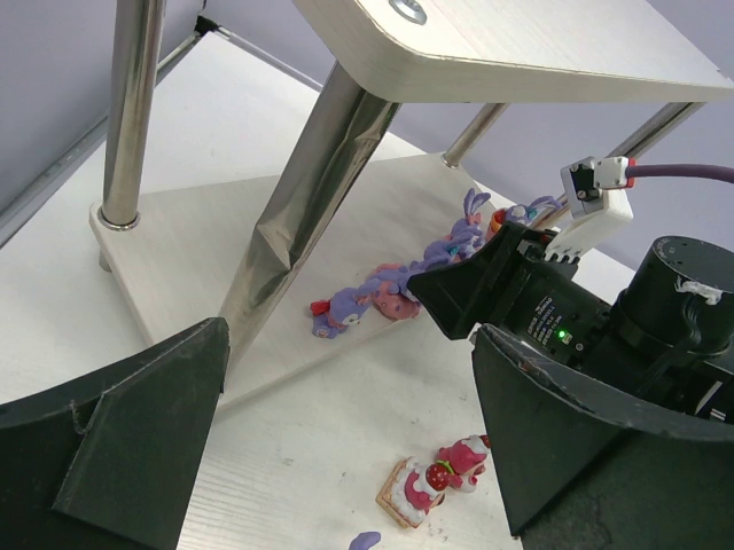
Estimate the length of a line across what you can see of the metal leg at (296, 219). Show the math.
Physical span ≈ 2.5 cm
Opposite edges: (267, 205), (322, 232)
Apparent span = √((322 − 267)² + (232 − 205)²) = 61 px
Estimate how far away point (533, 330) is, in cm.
31.0
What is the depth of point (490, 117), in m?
0.60
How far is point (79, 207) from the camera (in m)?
0.42
